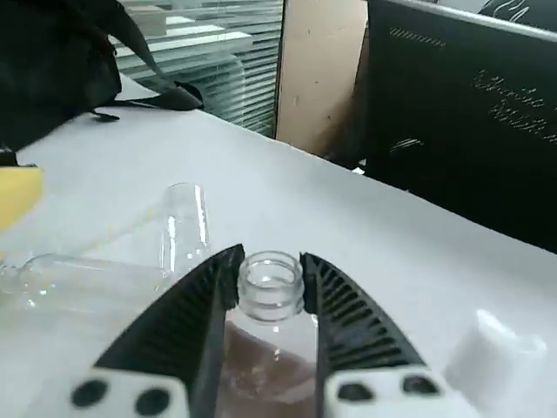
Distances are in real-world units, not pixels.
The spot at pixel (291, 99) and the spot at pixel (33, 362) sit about eight hundred fifty-four millimetres from each other.
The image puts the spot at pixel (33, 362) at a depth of two hundred twenty-seven millimetres.
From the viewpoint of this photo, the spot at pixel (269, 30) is nine hundred seventy-eight millimetres away.
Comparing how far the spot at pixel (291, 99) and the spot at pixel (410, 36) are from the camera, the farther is the spot at pixel (291, 99).
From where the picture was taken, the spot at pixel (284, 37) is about eight hundred eighty-three millimetres away.
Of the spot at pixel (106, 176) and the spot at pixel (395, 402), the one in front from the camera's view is the spot at pixel (395, 402).
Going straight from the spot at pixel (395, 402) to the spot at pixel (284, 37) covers nine hundred thirteen millimetres.
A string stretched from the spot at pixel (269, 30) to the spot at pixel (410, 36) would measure six hundred thirty-six millimetres.
